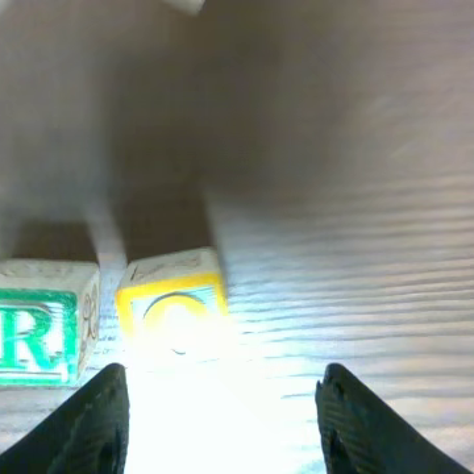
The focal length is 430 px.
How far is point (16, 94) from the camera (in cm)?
13.0
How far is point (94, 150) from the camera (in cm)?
13.5
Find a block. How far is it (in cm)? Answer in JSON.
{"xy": [30, 321], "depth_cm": 11.3}
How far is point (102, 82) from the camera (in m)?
0.132
